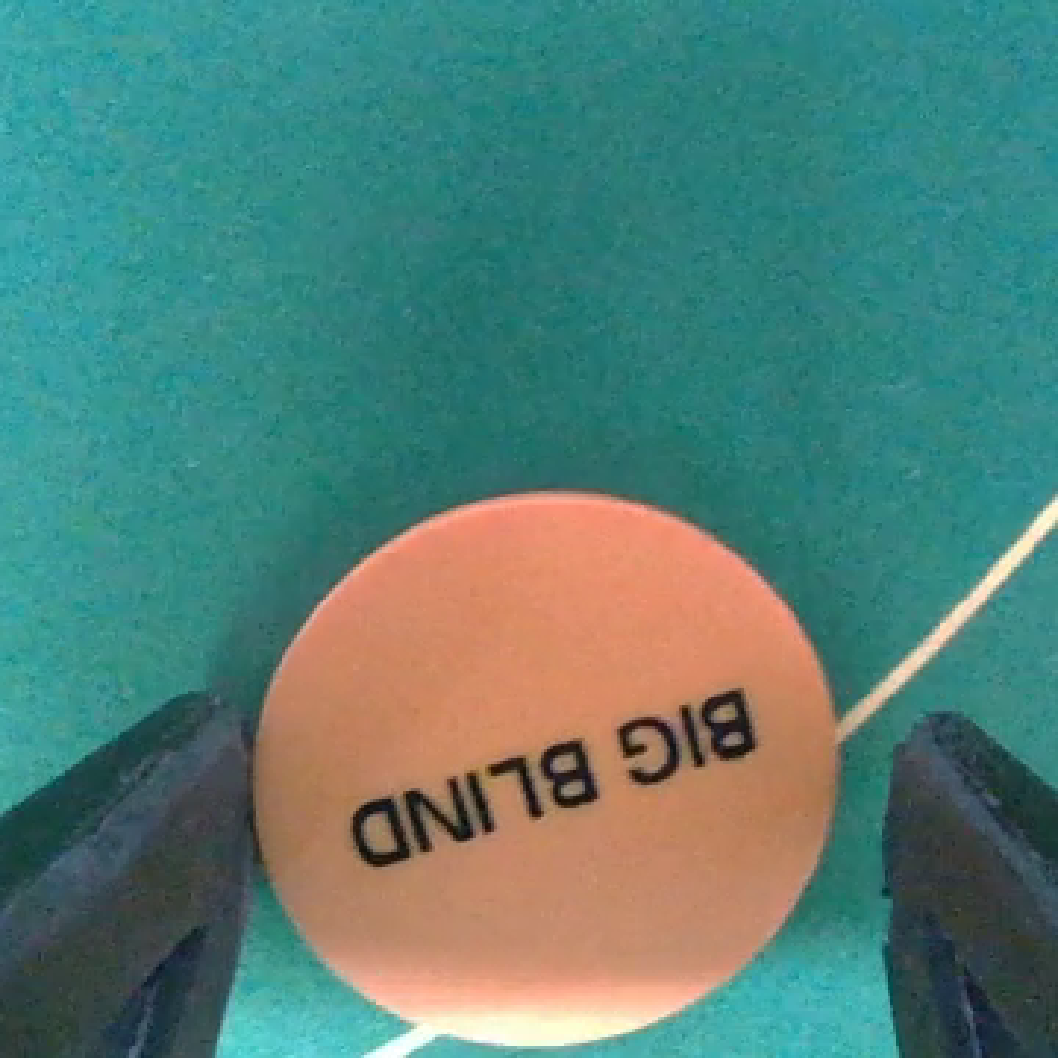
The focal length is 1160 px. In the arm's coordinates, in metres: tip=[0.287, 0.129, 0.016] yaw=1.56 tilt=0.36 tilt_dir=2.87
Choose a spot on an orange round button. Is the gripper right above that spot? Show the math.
Orange round button: pixel (548, 759)
Going straight down, the gripper lands at: (578, 770)
Gap right in the image ≈ -0.003 m
Gap up in the image ≈ 0.001 m
Image right, in the arm's axes = (cos(yaw), sin(yaw)) = (cos(1.56), sin(1.56)) = (0.011, 1.000)
Image up, in the arm's axes = (-sin(yaw), cos(yaw)) = (-1.000, 0.011)
Move = gap right × image right + gap up × image up = -0.003 × (0.011, 1.000) + 0.001 × (-1.000, 0.011) = (-0.001, -0.003) m
Target = tip + move = (0.287, 0.129) + (-0.001, -0.003) = (0.286, 0.126) m
Length of the move = √((-0.001)² + (-0.003)²) = 0.003 m
Lined up (within 0.02 m)? 0.003 < 0.02, so yes
